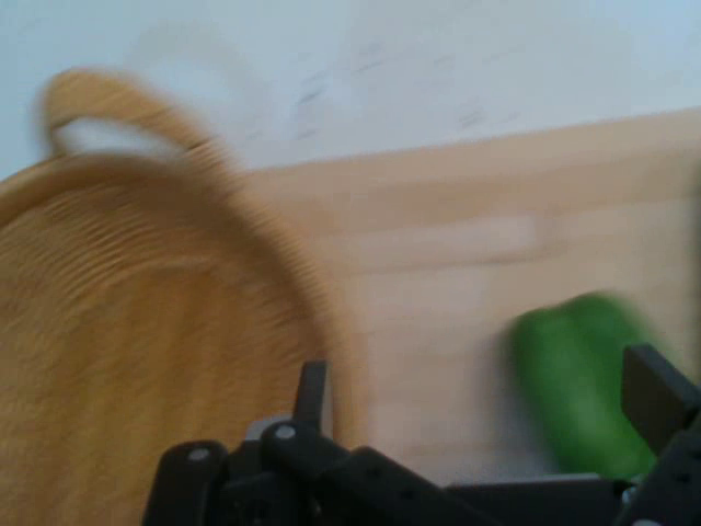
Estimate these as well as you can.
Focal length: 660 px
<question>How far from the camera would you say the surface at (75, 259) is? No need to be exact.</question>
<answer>38 centimeters</answer>
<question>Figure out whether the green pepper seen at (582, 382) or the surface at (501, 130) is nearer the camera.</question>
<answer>the green pepper seen at (582, 382)</answer>
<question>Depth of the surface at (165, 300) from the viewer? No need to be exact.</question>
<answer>38 centimeters</answer>
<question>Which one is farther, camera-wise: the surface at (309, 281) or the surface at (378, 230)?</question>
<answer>the surface at (378, 230)</answer>
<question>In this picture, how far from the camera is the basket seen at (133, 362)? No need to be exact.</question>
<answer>38 centimeters</answer>
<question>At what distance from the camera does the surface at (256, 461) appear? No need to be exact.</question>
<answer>13 centimeters</answer>
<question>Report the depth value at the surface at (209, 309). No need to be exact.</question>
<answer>37 centimeters</answer>
